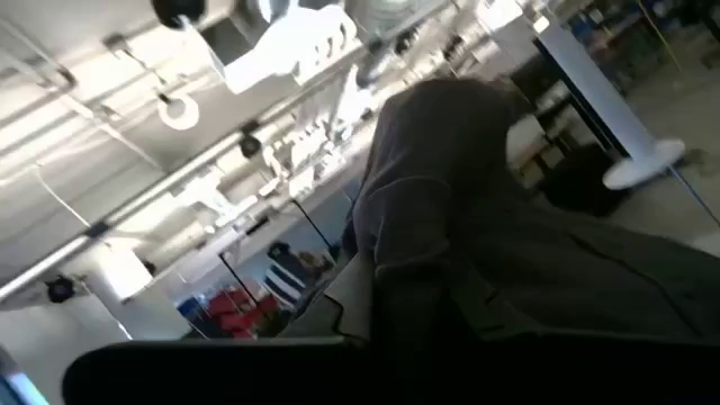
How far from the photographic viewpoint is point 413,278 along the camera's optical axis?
0.275ft

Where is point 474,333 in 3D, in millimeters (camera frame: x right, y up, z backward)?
(18, -21, -60)

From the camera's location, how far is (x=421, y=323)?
78mm

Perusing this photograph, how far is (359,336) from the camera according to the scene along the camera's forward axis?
58 millimetres

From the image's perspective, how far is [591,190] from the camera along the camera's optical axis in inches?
131.42

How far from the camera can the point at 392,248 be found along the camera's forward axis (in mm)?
99

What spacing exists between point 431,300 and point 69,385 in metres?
0.059

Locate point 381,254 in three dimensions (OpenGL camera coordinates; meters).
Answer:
(0.005, -0.013, -0.097)

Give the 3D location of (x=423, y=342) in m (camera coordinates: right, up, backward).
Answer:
(0.013, -0.029, -0.077)

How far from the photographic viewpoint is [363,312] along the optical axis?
2.64 inches

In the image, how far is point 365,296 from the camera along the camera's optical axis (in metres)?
0.074

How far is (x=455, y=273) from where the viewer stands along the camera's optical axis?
0.086m

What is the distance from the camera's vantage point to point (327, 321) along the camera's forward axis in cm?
6.4
